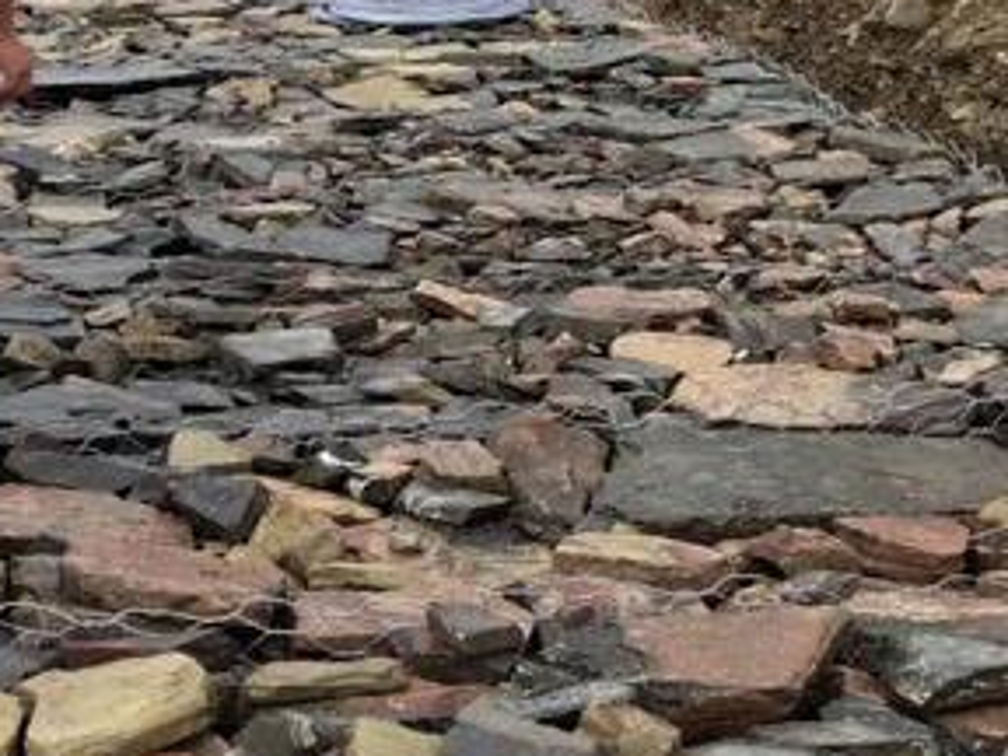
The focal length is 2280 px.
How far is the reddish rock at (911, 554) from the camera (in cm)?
447.7
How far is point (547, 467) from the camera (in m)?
4.945
